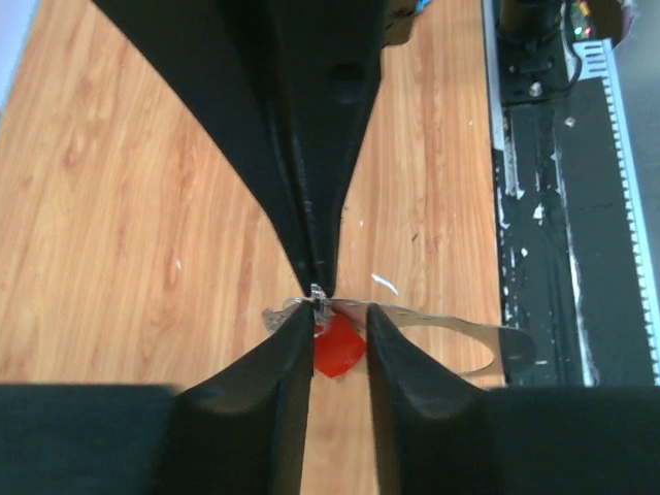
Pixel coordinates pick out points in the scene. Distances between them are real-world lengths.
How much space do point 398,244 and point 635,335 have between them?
0.745ft

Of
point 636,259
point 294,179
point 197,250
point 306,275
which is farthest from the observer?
point 197,250

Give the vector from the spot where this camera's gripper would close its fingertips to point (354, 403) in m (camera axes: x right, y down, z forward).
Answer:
(0.021, 0.129, 0.273)

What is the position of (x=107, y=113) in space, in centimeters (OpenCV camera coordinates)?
(-31.3, -18.8, 63.2)

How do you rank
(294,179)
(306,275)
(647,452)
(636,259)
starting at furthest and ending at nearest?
(636,259), (306,275), (294,179), (647,452)

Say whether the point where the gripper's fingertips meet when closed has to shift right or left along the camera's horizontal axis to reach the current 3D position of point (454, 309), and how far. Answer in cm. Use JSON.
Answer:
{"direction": "right", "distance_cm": 11.7}

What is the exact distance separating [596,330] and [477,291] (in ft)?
0.350

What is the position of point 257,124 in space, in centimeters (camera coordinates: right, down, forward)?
(-1.5, -2.5, 9.3)

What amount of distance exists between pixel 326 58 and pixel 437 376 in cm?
6.4

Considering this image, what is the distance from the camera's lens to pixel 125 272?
1.762 ft

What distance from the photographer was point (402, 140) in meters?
0.500

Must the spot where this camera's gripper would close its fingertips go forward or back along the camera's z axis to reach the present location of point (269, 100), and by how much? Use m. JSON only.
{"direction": "back", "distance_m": 0.059}

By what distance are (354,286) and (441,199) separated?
0.129 metres

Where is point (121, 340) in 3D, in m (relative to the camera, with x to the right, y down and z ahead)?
(-0.237, 0.106, 0.508)

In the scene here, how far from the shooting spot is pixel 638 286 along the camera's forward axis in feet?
1.280

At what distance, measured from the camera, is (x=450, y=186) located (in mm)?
469

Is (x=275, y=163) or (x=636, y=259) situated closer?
(x=275, y=163)

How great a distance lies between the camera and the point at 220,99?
0.087m

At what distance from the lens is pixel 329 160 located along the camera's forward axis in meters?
0.101

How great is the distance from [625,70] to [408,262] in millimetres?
308

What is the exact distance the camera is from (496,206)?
452mm

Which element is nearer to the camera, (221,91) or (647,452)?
(647,452)

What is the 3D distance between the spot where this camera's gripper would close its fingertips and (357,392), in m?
0.301

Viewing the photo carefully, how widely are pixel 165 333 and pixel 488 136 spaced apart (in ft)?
1.359

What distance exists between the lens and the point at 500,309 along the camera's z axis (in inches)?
16.49

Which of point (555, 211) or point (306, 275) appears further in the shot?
point (555, 211)

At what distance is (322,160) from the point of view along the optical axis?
0.101 meters
